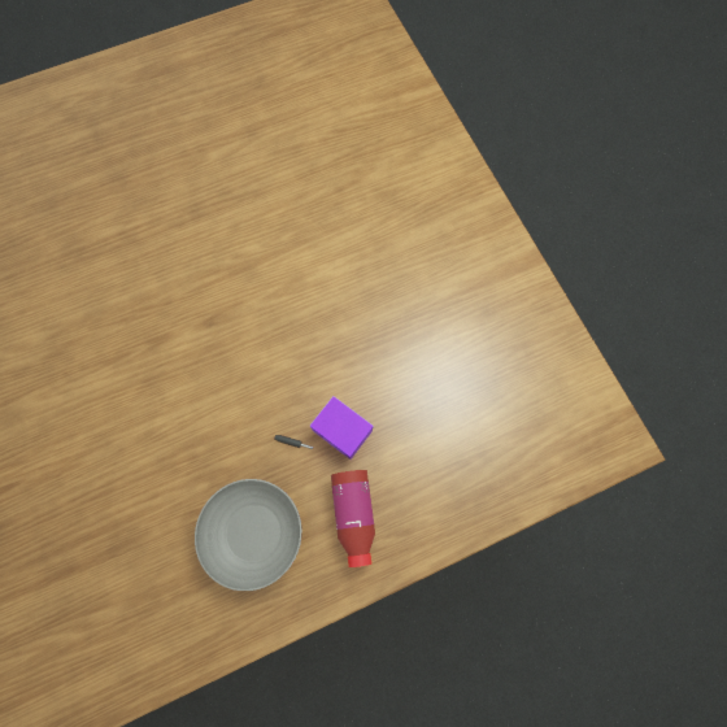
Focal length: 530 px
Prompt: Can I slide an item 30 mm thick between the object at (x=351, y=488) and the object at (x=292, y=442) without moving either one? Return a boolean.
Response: true

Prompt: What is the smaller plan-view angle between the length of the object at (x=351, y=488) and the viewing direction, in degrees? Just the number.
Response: 8

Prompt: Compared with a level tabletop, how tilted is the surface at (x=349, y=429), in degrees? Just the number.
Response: 0

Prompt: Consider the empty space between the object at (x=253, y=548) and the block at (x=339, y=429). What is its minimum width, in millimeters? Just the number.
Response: 87

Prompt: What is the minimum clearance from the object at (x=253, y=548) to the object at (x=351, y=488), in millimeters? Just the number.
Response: 44

